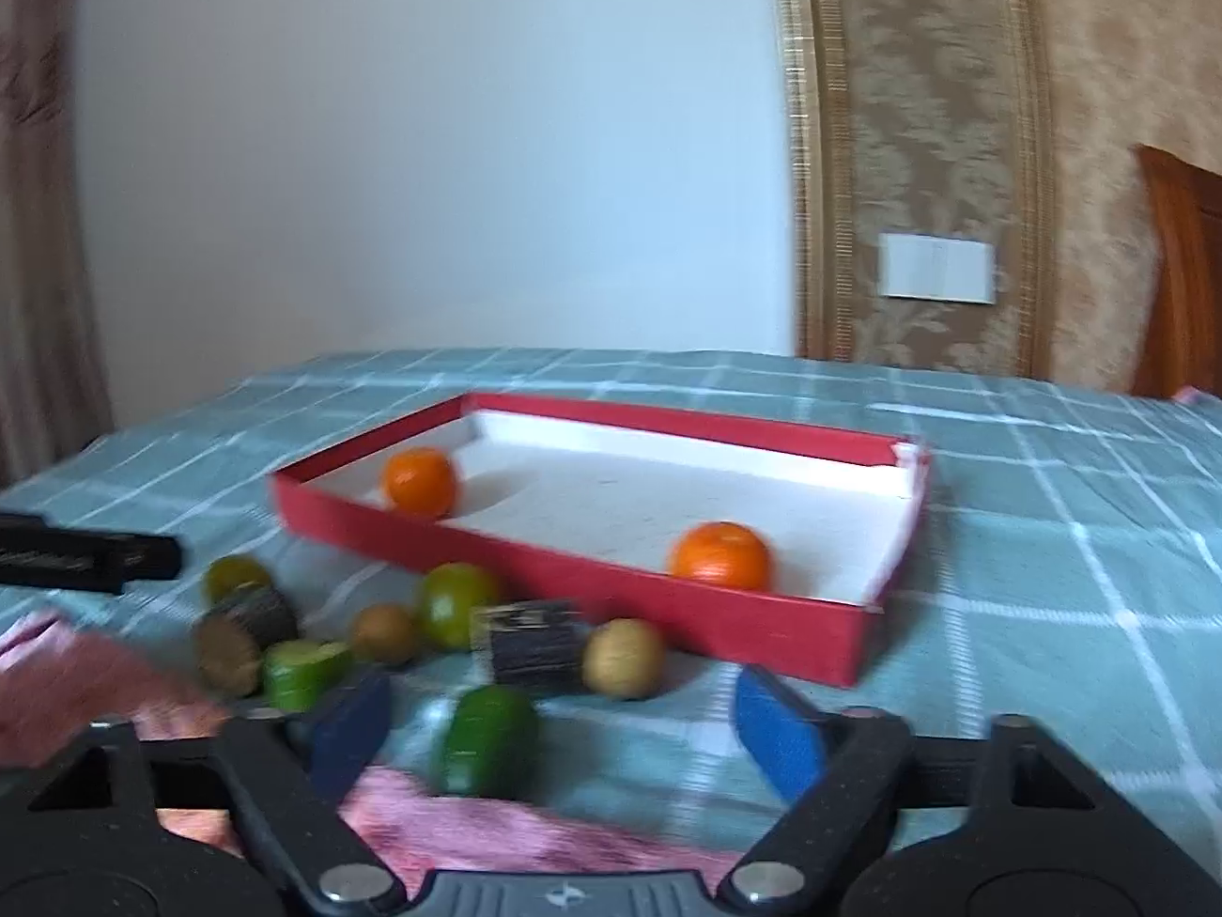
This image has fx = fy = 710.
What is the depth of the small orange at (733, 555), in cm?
28.5
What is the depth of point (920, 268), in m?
0.854
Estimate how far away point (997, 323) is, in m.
0.867
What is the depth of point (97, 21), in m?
0.860
